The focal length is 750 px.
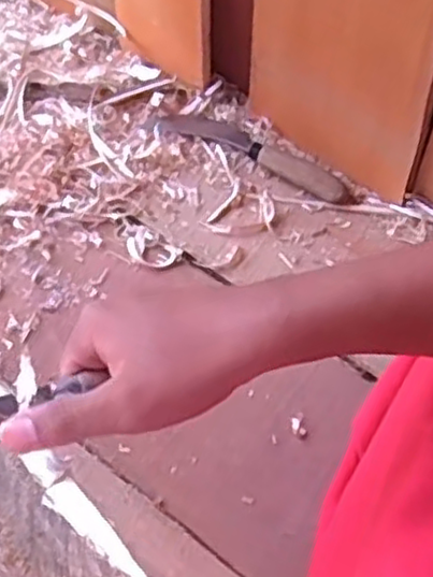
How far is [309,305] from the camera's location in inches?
14.45

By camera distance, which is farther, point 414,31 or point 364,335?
point 414,31

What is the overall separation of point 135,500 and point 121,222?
0.798 ft

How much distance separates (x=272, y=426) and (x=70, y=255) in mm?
232

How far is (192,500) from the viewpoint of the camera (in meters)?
0.574

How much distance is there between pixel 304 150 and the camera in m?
0.715

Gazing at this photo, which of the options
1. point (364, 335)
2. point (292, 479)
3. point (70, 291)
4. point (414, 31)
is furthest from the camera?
point (70, 291)

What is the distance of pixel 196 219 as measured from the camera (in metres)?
0.683

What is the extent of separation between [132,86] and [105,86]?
2.7 cm

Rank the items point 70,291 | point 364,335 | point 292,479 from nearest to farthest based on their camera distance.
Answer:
point 364,335 < point 292,479 < point 70,291

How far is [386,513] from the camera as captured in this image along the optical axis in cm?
40.9

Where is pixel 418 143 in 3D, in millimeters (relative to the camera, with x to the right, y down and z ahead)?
(164, -119, 602)

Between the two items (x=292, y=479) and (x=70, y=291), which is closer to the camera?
(x=292, y=479)

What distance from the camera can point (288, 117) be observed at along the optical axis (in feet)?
2.203

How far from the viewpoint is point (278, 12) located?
575 millimetres

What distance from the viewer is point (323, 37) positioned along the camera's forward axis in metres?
0.566

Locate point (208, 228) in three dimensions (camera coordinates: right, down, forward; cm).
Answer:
(-0.6, -5.6, 67.8)

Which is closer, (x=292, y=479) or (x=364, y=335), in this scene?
(x=364, y=335)

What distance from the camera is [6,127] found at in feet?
2.394

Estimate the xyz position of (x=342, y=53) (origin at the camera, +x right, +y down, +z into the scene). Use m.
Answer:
(0.097, -0.183, 0.568)

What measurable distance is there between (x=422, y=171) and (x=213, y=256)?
7.72 inches

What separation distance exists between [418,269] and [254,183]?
0.353m

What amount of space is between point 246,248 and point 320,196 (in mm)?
87
